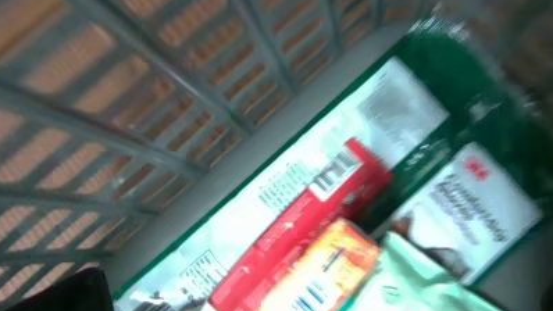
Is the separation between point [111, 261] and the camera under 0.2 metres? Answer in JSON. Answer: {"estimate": false}
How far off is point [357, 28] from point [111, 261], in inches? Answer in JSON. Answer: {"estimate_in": 7.9}
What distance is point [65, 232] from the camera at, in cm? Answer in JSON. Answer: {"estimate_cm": 22.1}
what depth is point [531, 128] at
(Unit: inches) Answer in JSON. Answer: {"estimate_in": 10.1}
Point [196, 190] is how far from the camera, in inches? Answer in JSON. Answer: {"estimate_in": 11.0}
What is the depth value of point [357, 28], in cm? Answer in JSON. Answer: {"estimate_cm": 26.1}
